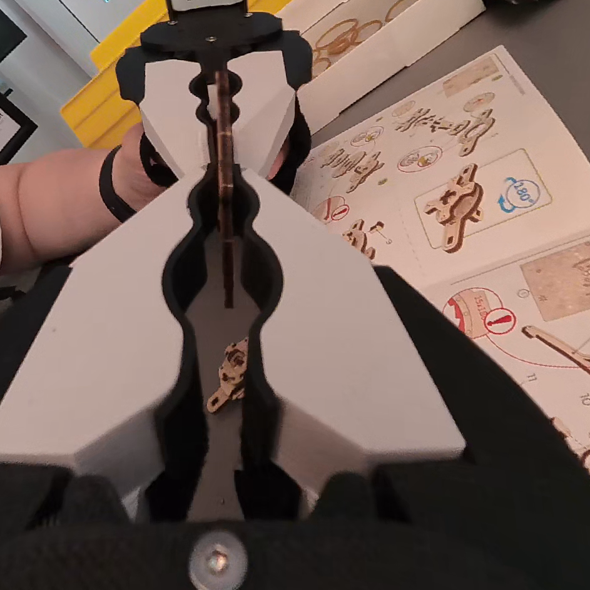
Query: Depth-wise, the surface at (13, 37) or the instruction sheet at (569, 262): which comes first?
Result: instruction sheet at (569, 262)
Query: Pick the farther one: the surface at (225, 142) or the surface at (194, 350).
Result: surface at (225, 142)
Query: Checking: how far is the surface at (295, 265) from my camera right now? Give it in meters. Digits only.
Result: 0.097
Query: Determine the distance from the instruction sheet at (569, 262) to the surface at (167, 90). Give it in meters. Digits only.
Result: 0.162
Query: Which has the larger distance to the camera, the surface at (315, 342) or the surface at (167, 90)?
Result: surface at (167, 90)
